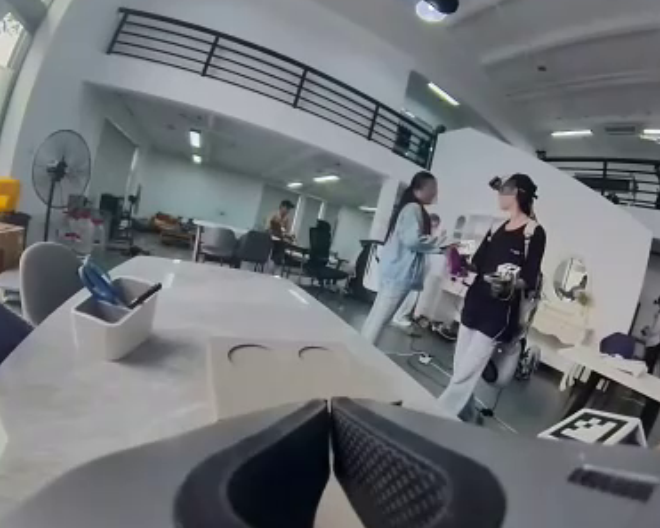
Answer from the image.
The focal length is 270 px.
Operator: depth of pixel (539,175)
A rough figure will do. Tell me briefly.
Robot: 3.3 meters from the camera.
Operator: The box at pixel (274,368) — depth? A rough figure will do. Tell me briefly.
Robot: 0.4 meters from the camera.
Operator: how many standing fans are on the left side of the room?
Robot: There is one standing fan on the left.
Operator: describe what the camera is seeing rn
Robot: A wide-angle view over a pale tabletop with a small white bin on it, with two people standing and talking in a bright open workspace, someone else at a table further back, and a black-railed balcony above.
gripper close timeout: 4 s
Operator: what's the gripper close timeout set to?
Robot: The gripper close timeout is set to 4 s.
